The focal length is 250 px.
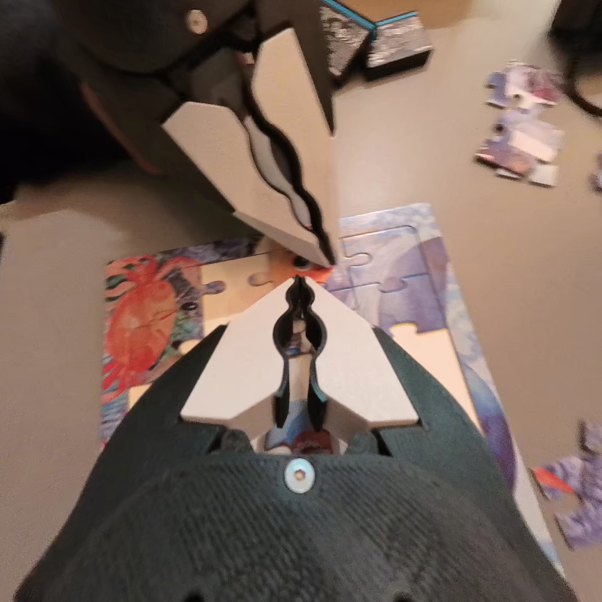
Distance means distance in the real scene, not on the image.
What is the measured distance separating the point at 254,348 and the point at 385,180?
154mm

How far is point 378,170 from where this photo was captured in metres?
0.177

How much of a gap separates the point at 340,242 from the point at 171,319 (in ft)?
0.387

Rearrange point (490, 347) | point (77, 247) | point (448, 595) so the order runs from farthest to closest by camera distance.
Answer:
point (77, 247)
point (490, 347)
point (448, 595)

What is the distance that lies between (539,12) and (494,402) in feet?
1.024

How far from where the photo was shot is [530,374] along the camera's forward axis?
13.8 centimetres

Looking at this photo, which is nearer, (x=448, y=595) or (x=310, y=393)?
(x=448, y=595)

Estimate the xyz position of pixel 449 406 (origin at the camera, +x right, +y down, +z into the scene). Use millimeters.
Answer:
(40, 28, 67)

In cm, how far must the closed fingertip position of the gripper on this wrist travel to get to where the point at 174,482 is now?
11.8

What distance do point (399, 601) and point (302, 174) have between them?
0.136m

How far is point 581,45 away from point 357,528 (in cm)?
31.1

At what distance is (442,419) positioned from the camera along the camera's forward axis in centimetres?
6.4

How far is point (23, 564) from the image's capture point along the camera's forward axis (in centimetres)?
12.8

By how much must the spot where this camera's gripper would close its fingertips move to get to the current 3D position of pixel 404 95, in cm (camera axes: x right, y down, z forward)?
(7.9, -14.3, 4.1)

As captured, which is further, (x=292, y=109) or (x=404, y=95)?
(x=404, y=95)

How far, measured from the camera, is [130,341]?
156 mm

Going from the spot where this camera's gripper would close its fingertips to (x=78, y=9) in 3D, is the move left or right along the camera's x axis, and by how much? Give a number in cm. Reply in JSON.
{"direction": "left", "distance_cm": 7.0}

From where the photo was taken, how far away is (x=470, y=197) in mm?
168

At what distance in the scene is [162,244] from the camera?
0.566 ft

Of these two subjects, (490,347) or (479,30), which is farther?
(479,30)

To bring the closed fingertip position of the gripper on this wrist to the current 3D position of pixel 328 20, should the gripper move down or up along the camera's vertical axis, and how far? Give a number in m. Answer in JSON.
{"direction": "up", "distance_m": 0.196}

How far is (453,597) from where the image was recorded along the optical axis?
0.121 feet

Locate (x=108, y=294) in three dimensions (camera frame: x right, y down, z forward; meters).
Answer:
(-0.126, -0.004, 0.165)

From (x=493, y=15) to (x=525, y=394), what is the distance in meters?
0.298

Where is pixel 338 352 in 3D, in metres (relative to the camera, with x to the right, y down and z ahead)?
(0.012, 0.017, 0.084)

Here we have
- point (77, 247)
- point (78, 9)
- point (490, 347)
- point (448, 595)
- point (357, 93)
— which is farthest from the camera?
point (357, 93)

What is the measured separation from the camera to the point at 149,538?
0.042 meters
